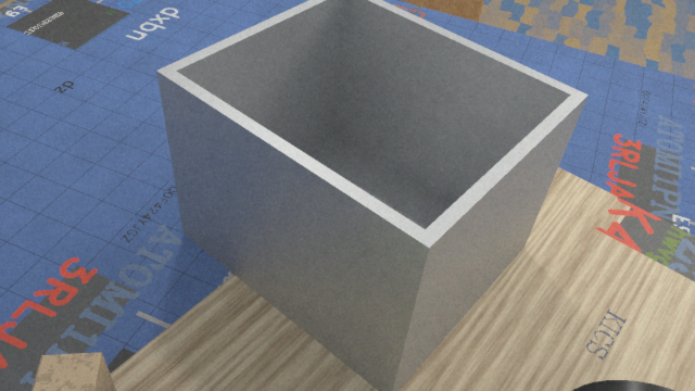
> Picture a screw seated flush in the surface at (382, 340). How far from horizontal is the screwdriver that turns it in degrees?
0
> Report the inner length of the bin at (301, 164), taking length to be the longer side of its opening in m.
0.116
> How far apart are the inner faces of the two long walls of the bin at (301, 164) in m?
0.100
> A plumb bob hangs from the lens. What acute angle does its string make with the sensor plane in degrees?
44
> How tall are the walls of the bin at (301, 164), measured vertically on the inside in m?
0.087
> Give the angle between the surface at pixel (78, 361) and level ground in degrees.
0
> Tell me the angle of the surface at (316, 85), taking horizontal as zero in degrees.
90
